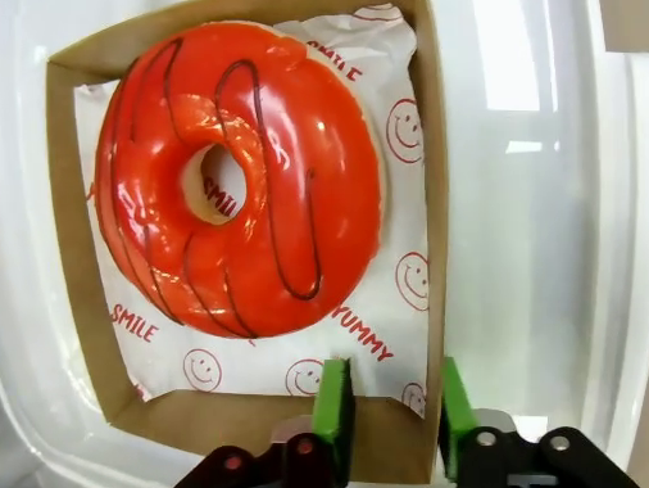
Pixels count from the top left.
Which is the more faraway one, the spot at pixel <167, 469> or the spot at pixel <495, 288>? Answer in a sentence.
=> Between the spot at pixel <495, 288> and the spot at pixel <167, 469>, the one that lies farther from the camera is the spot at pixel <167, 469>.
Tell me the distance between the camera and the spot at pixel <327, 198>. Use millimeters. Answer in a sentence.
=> The camera is separated from the spot at pixel <327, 198> by 113 millimetres.
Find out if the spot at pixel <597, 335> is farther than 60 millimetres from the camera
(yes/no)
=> yes
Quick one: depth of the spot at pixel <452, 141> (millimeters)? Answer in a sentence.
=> Relative to the camera, the spot at pixel <452, 141> sits at a depth of 132 millimetres.
